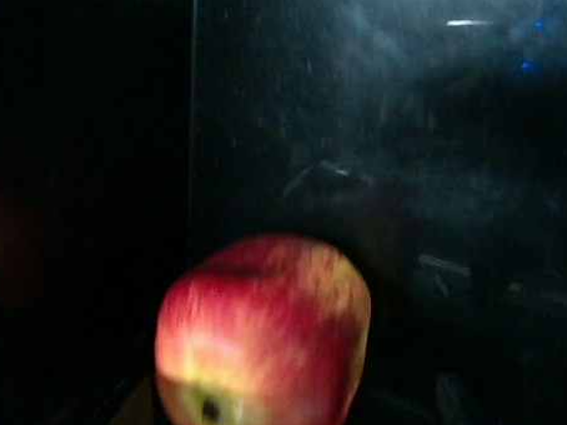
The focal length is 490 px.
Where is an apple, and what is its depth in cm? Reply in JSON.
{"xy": [261, 340], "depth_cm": 13.6}
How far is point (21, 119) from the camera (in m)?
0.127
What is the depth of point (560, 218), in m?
0.147
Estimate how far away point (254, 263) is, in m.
0.156
